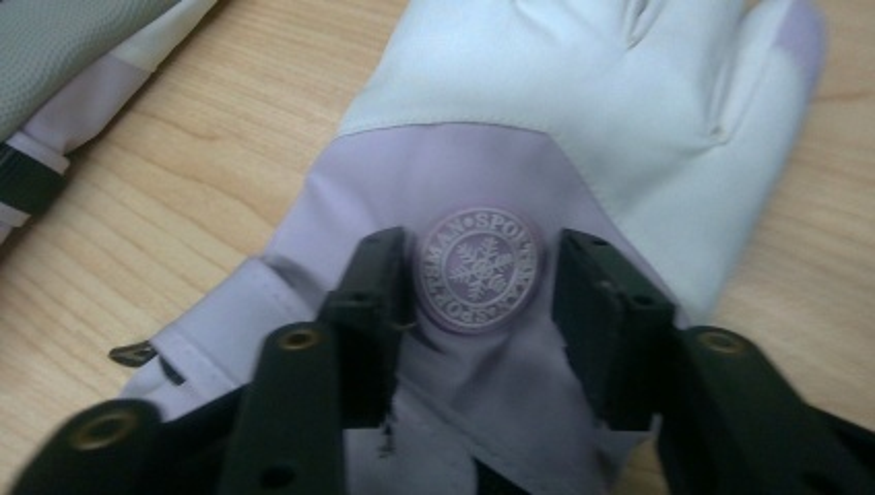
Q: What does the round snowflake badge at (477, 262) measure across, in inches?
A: approximately 1.0 in
